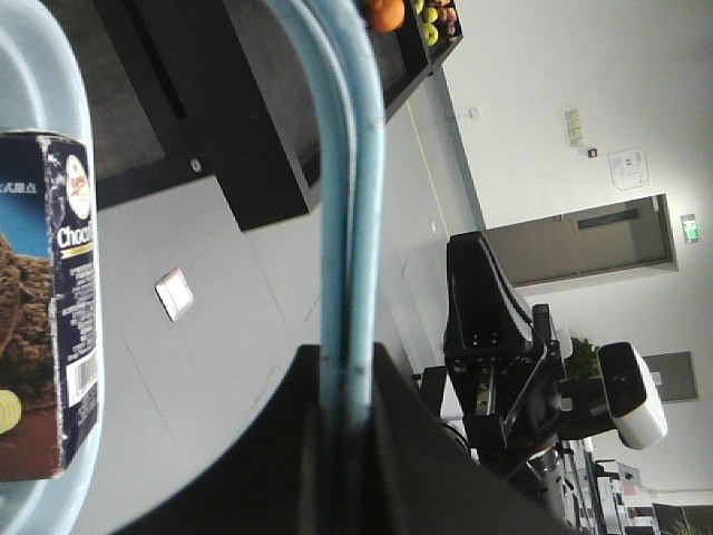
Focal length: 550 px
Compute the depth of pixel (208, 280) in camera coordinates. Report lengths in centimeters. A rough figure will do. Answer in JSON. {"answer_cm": 176}
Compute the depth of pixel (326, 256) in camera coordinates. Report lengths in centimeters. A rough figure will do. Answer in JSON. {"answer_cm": 9}
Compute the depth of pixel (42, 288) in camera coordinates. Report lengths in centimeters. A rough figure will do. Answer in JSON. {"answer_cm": 20}
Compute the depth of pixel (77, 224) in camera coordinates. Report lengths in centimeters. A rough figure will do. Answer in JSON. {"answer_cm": 22}
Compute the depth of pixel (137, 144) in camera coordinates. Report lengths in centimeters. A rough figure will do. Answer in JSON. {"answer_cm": 67}
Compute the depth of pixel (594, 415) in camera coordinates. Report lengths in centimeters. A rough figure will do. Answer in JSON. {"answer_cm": 34}
